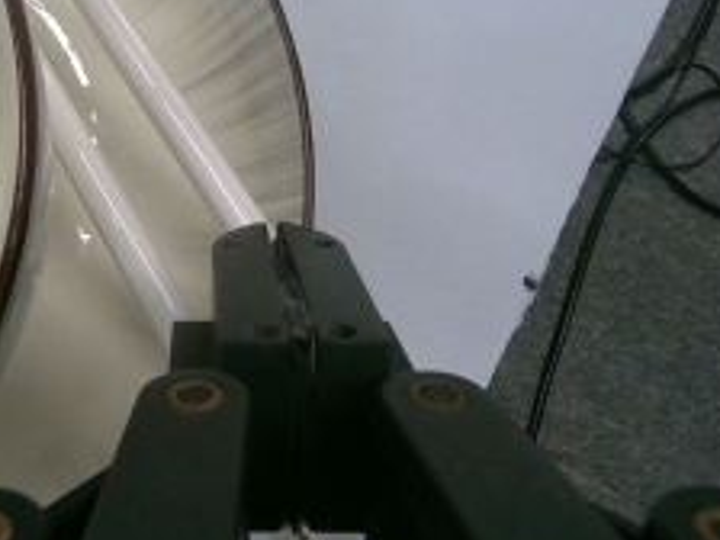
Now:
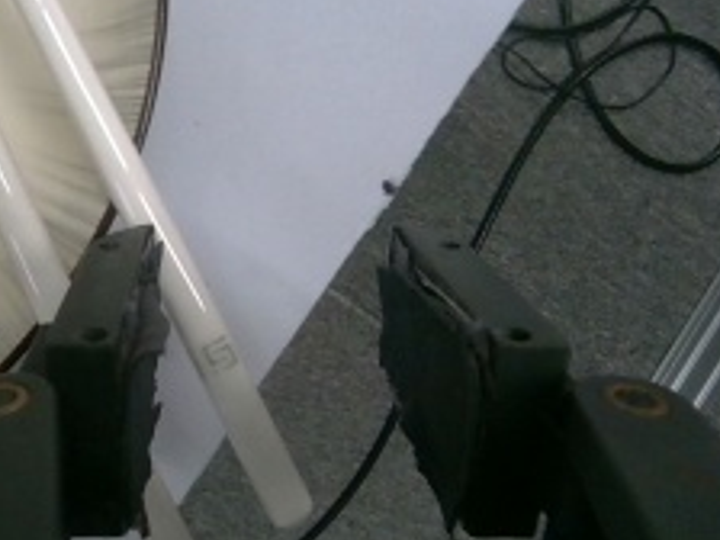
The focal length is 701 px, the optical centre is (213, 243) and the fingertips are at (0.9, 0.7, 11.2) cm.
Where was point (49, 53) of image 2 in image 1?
[213, 198]
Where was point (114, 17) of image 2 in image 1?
[256, 155]
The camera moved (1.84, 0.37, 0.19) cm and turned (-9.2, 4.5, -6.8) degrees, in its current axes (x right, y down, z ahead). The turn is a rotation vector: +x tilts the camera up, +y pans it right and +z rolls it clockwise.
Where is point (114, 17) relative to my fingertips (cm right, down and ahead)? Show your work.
In image 1: (256, 155)
Lens distortion: small
With the camera's turn undone = (256, 155) rotated by (9.2, -4.5, 6.8) degrees = (219, 41)
Disparity in x = 219 − 114 = 105 px
Pixels from centre = 219 − 213 = 6 px
Depth = (focal length × move right − pixels from centre × move ahead) / disparity = (701 × 1.84 − 6 × 0.19) / 105 = (1289.84 − 1.14) / 105 = 1288.7 / 105 = 12.3 cm
Right of the camera = (x − centre x) × depth / focal length = (114 − 213) × 12.3 / 701 = -1.7 cm
Down from the camera = (y − centre y) × depth / focal length = (17 − 243) × 12.3 / 701 = -4.0 cm
Offset = (right, down, depth) − fingertips = (-1.7, -4.0, 12.3) − (0.9, 0.7, 11.2) = (-2.6, -4.7, 1.1) cm
Between the fingers? no
